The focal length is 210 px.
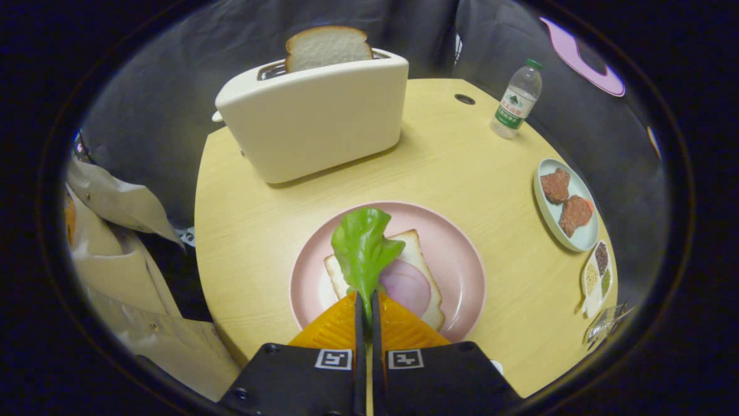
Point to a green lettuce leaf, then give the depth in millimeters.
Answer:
(362, 248), 140 millimeters

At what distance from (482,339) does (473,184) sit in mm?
247

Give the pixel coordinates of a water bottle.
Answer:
(517,100)

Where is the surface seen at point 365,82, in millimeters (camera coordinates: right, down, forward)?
(-5, -142, 166)

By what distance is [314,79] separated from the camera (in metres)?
0.142

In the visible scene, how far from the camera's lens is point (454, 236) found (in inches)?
8.12

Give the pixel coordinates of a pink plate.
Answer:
(460,257)

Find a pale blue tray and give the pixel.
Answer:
(583,237)

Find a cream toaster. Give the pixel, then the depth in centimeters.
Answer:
(316, 122), 19.2 centimeters

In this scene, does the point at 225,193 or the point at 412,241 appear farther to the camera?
the point at 225,193

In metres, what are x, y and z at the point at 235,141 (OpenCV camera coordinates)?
(-0.267, -0.154, 0.326)

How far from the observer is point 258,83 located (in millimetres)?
132

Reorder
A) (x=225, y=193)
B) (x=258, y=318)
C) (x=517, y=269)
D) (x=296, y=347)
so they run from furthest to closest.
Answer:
(x=225, y=193) → (x=517, y=269) → (x=258, y=318) → (x=296, y=347)

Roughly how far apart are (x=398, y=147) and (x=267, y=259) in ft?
0.859

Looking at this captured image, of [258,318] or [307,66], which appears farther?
[258,318]

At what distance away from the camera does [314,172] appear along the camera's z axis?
264 mm

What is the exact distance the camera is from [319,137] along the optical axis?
0.697ft

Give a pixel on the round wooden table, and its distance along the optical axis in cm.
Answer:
(247, 220), 24.3 cm

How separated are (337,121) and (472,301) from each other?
263 millimetres

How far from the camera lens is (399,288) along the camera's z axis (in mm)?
175

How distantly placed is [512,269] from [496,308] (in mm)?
64

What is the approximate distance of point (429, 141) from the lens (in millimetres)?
321

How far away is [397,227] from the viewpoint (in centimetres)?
22.2
